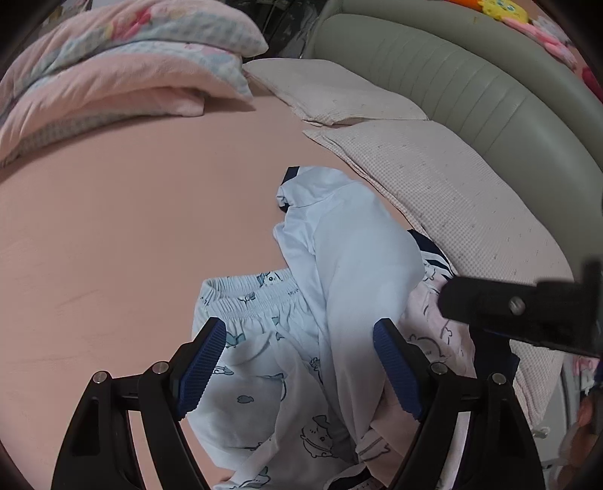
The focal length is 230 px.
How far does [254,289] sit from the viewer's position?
0.206 metres

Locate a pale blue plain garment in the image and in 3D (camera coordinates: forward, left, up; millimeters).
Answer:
[350,256], at (179, -40, 1)

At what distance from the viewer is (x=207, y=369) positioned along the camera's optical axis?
8.7cm

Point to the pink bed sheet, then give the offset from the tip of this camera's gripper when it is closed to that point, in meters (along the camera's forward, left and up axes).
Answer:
(112, 225), offset (0.091, 0.234, 0.075)

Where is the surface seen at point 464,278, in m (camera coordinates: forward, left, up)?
(0.081, -0.071, -0.009)

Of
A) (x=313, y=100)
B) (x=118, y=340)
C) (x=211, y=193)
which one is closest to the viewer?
(x=118, y=340)

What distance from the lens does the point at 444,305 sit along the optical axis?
0.287 feet

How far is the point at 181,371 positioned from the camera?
7.1 cm

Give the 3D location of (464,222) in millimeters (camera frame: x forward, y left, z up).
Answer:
(308, -269, 58)

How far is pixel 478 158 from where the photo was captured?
439 millimetres

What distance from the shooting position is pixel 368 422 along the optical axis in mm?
104

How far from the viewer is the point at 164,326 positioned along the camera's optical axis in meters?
0.181

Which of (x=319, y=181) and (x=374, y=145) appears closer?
(x=319, y=181)

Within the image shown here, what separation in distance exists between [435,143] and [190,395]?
606mm

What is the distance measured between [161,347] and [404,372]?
19.2 cm

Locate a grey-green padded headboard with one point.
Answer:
(470,87)

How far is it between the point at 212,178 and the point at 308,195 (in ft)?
0.456

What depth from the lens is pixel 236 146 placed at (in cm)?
35.5

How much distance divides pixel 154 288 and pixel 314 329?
0.160 metres

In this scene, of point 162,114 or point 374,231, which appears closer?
point 374,231
